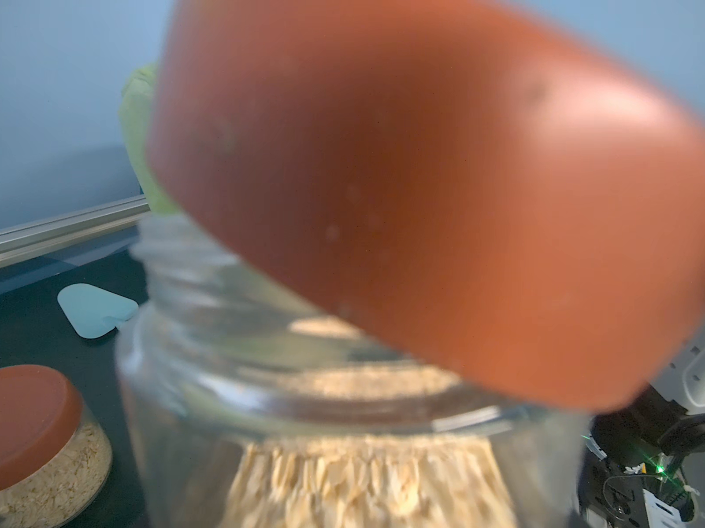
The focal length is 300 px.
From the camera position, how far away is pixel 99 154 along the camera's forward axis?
423mm

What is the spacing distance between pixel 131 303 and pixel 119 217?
12.9cm

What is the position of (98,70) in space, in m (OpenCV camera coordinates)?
(-0.323, -0.230, 0.390)

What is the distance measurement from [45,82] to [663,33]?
863mm

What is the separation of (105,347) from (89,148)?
258 mm

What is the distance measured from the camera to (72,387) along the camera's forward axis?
206 mm

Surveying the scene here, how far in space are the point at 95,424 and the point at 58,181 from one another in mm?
335

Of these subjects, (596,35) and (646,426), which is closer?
(646,426)

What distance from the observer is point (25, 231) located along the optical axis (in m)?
0.362

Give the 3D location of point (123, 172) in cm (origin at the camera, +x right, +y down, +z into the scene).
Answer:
(-34.9, -12.9, 45.6)

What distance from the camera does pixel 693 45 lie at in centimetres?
49.9

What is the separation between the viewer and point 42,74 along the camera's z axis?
1.141ft

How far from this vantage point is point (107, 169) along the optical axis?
438 millimetres

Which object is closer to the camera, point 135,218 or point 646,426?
point 646,426

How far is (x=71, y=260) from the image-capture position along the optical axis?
1.384 ft

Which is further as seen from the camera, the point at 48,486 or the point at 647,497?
the point at 647,497

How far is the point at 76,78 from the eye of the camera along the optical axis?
37.3 cm

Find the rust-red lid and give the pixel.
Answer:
(435,182)
